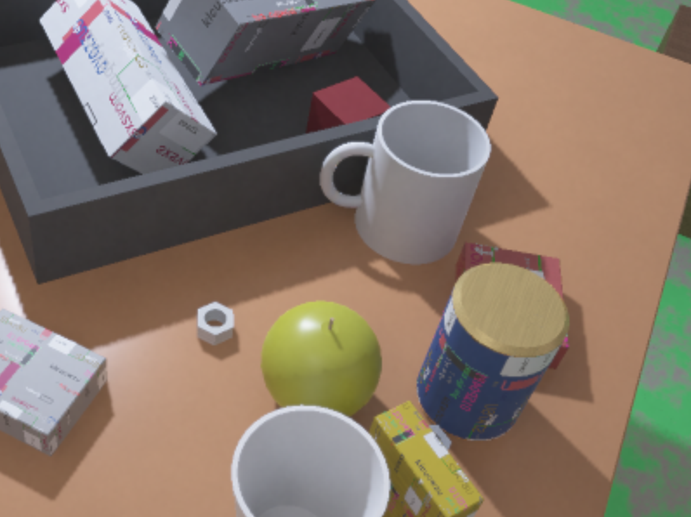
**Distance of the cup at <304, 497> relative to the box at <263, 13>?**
approximately 391 mm

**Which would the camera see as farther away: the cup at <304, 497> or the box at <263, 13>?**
the box

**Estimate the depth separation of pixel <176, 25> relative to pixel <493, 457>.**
approximately 120 mm

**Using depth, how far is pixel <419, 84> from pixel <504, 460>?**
approximately 373 mm

